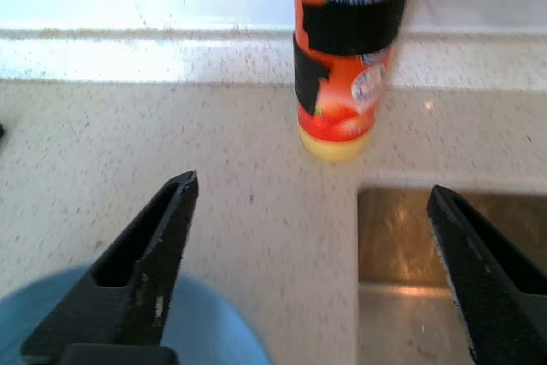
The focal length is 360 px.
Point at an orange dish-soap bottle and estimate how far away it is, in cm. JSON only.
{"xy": [347, 29], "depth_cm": 18.2}
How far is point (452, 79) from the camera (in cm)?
29.4
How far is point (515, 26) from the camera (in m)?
0.265
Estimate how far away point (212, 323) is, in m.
0.202
